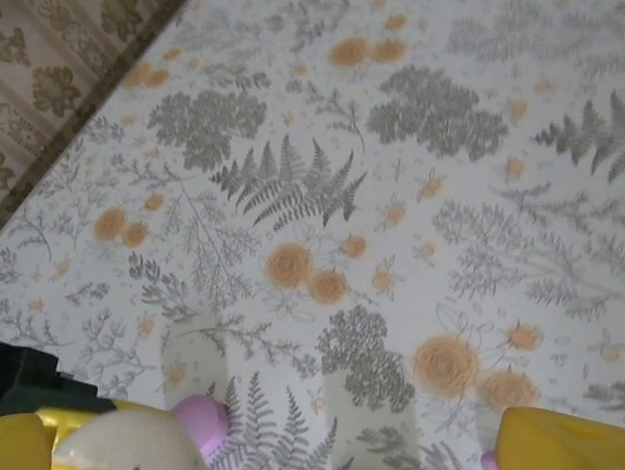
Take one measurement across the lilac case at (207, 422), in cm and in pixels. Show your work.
Actual span ≈ 4.1 cm
Edges: (189, 396), (222, 442)
Apparent span = √((222 - 189)² + (442 - 396)²) = 57 px
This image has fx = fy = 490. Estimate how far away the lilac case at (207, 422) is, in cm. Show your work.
Distance = focal length · actual span / apparent span = 490 · 4.1 / 57 = 35.2 cm
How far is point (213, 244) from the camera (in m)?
0.456
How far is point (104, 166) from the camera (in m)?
0.568
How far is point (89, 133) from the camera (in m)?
0.608
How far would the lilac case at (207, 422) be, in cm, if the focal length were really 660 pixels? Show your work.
Distance = focal length · actual span / apparent span = 660 · 4.1 / 57 = 47.5 cm
